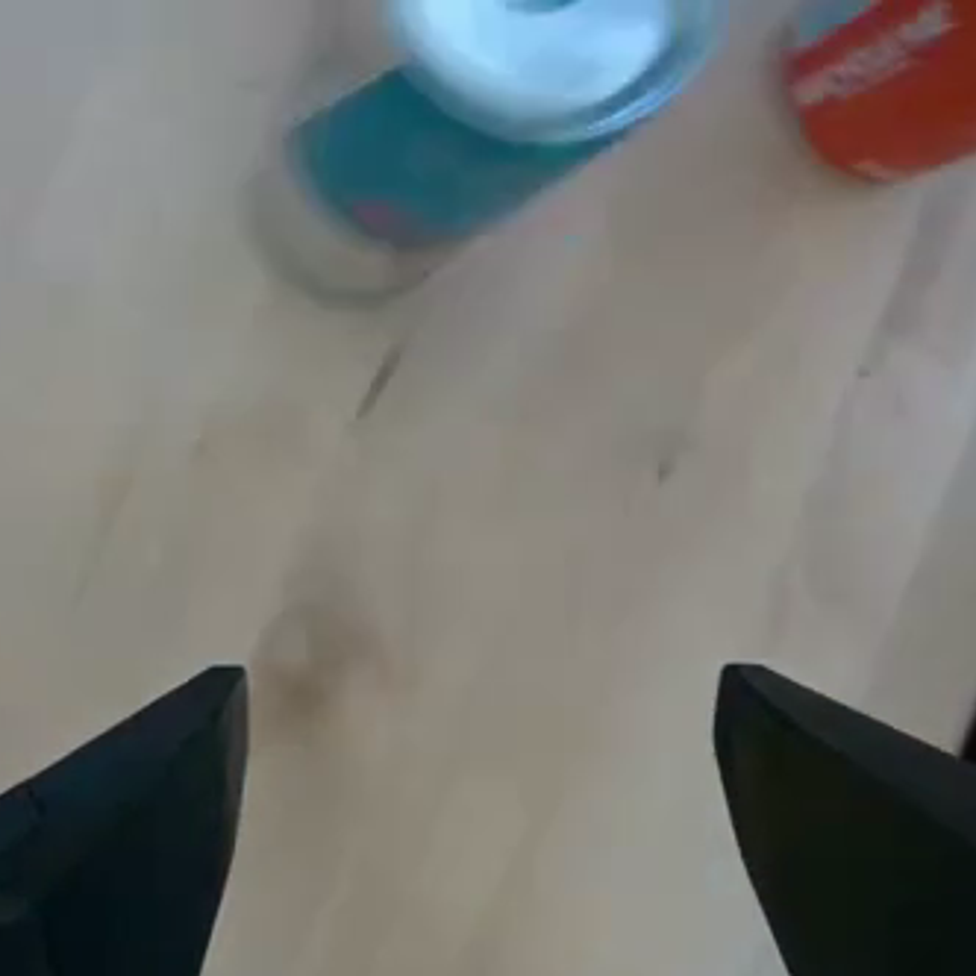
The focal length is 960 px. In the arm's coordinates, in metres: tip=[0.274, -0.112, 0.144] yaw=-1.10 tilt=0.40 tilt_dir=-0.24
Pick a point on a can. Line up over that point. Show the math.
Can: at (927, 77)
Spot straight below the gripper: (272, 584)
Error right in the picture ≈ 0.157 m
Error up in the picture ≈ 0.127 m
Picture right, in the arm's axes = (cos(yaw), sin(yaw)) = (cos(-1.10), sin(-1.10)) = (0.454, -0.891)
Picture up, in the arm's axes = (-sin(yaw), cos(yaw)) = (0.891, 0.454)
Move = error right · picture right + error up · picture up = 0.157 · (0.454, -0.891) + 0.127 · (0.891, 0.454) = (0.184, -0.082) m
Goal = tip + move = (0.274, -0.112) + (0.184, -0.082) = (0.458, -0.194) m
Distance to move = √(0.184² + (-0.082)²) = 0.201 m
Lined up before moving (within 0.02 m)? 0.201 ≥ 0.02, so no
